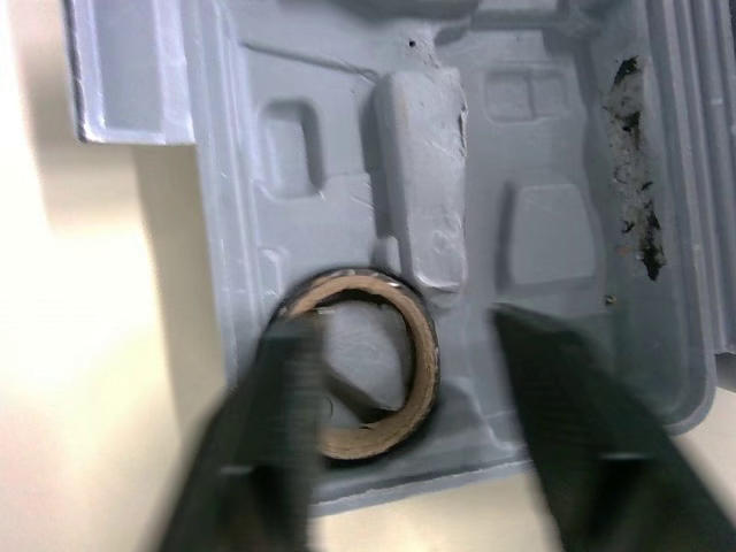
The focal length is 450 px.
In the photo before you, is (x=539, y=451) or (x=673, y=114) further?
(x=673, y=114)

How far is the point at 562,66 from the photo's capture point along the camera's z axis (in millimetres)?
124

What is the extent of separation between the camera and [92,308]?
0.11 meters

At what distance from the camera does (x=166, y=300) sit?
10.6 centimetres

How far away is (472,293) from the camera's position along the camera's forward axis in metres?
0.12

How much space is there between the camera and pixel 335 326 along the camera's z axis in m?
0.10

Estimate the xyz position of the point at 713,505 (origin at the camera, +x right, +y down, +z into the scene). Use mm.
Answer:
(42, 29, 57)

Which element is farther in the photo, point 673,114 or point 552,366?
point 673,114

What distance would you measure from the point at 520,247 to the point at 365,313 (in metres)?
0.05

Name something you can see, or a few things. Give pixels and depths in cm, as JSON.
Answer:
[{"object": "brown tape roll", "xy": [422, 357], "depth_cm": 10.4}]

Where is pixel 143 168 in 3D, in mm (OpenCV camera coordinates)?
(-53, -25, 104)

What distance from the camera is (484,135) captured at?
0.12 meters

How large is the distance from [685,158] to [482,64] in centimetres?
5.9

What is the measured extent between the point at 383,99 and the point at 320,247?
1.55 inches

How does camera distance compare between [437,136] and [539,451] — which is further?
[437,136]

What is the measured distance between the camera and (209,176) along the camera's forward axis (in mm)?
94

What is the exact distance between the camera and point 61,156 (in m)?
0.10

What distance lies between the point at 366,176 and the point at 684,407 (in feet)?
0.33
